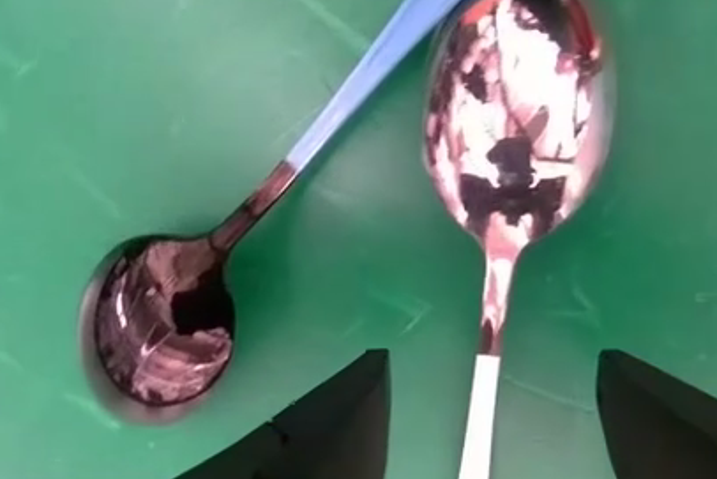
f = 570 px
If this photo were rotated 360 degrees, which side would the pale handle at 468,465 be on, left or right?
right
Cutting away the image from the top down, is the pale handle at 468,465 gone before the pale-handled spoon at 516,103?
no
